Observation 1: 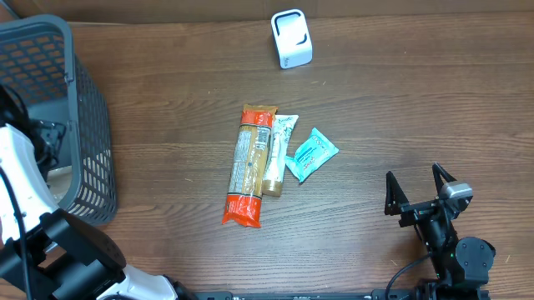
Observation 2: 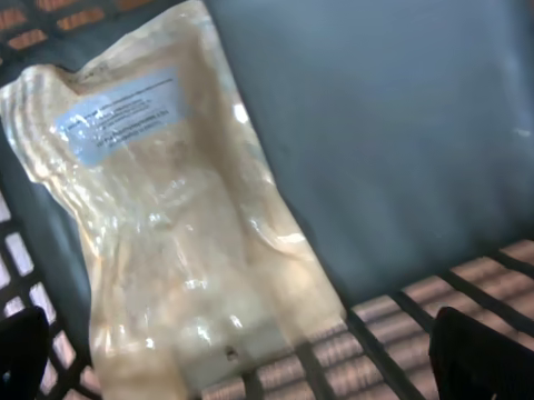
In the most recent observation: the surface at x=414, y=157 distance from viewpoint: 25.6 cm
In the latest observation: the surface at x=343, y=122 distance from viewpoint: 24.9 cm
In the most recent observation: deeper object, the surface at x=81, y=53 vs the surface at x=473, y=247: The surface at x=473, y=247
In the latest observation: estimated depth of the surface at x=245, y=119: 23.3 cm
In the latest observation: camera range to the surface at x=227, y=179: 23.0 cm
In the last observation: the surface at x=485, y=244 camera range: 26.3 cm
